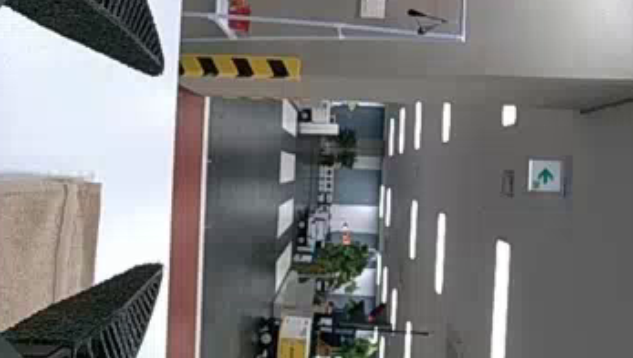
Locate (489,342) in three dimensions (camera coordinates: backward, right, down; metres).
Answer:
(-4.221, 1.843, 1.738)

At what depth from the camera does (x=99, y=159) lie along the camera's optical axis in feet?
1.292

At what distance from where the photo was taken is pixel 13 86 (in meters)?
0.288

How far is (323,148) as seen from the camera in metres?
10.962

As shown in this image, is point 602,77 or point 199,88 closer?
point 602,77

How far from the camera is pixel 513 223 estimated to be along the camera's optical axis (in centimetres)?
375.3

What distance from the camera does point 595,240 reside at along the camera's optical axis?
2.531 m

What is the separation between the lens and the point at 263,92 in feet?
8.351

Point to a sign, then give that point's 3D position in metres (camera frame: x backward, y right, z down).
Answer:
(544, 176), at (-2.858, 1.660, -0.021)

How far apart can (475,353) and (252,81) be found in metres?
4.157

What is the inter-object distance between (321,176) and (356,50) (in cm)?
895.8

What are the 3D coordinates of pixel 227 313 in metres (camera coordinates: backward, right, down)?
(-3.913, -0.879, 1.317)

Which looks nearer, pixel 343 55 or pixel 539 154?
pixel 343 55

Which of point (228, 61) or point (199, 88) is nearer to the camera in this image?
point (228, 61)

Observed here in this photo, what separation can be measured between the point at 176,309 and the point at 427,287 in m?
5.499

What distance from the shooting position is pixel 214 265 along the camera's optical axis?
136.19 inches

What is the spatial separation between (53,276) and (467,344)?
5410 millimetres

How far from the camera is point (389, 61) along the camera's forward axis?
1.994 m
